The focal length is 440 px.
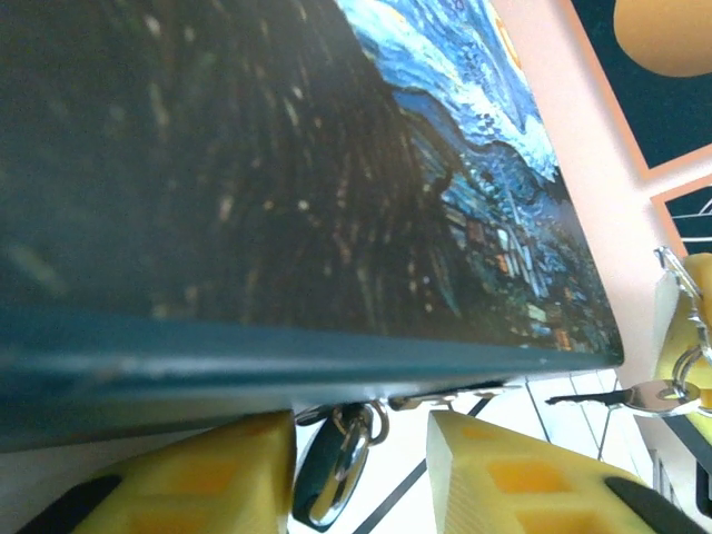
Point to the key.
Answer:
(623, 395)

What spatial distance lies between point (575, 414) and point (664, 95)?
1.311 ft

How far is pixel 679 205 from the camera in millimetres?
496

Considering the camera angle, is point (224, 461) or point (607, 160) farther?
point (607, 160)

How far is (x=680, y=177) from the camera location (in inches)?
19.43

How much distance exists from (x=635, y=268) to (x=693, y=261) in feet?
1.669

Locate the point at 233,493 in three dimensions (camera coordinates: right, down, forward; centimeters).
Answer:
(-1.7, 3.1, 6.1)

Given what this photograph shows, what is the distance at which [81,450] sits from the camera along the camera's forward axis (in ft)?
0.257

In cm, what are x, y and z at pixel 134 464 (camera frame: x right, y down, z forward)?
(-3.5, 3.1, 6.8)

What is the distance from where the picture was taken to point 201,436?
0.077 metres

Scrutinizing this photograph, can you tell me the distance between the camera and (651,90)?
50.1cm

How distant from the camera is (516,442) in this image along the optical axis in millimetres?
75

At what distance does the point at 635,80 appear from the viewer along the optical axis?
0.509 metres

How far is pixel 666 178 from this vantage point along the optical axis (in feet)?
1.640

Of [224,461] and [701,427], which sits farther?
[701,427]

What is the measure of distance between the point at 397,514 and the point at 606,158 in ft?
1.752

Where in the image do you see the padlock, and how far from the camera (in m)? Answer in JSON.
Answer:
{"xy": [336, 467], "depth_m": 0.091}

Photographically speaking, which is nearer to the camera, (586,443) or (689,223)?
(586,443)
